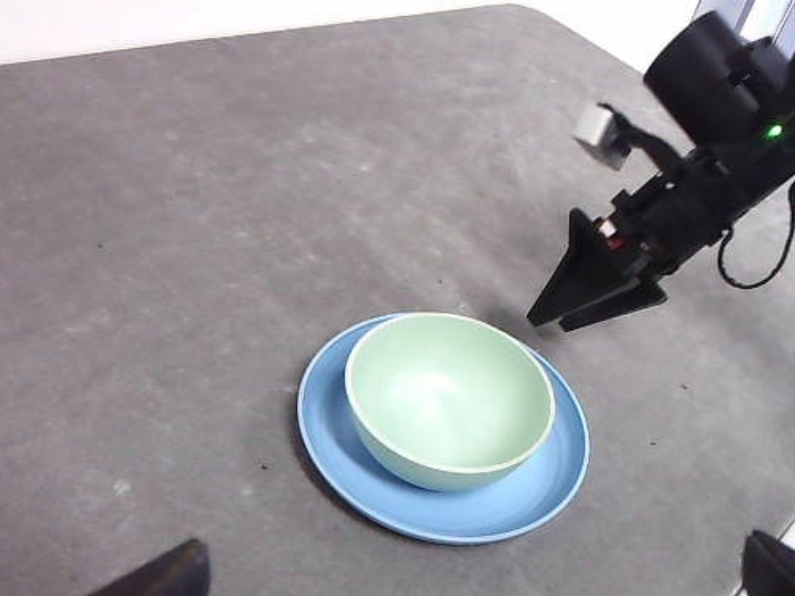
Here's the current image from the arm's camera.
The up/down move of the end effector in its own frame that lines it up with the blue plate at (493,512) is 16.9cm down.
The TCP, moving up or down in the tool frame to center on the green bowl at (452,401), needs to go 12.3cm down.
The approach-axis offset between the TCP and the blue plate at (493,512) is 29.9cm.
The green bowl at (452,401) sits 39.5cm from the gripper's fingertips.
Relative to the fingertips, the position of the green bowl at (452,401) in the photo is higher.
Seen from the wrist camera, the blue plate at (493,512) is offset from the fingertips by 0.8cm to the right.
